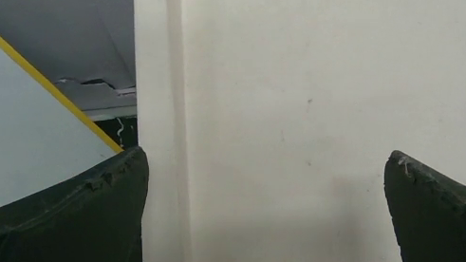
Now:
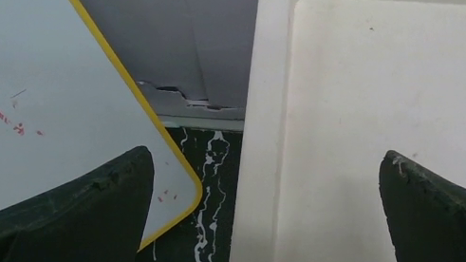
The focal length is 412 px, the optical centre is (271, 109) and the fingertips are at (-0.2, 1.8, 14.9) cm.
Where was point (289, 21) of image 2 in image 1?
out of view
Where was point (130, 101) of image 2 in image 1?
[50, 102]
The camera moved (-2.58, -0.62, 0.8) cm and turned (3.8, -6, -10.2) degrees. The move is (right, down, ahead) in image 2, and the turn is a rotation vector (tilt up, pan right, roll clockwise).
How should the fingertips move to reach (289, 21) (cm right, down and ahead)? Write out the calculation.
Same point in image 1: out of view, so can't triangulate
Estimated depth ≈ 18.7 cm
Right of the camera = (x - centre x) · depth / focal length = (289 - 271) · 18.7 / 412 = 0.8 cm
Down from the camera = (y - centre y) · depth / focal length = (21 - 109) · 18.7 / 412 = -4.0 cm
From the fingertips = (right, down, depth) - fingertips = (0.8, -4.0, 18.7) - (-0.2, 1.8, 14.9) = (1.0, -5.8, 3.8) cm
Between the fingers? no
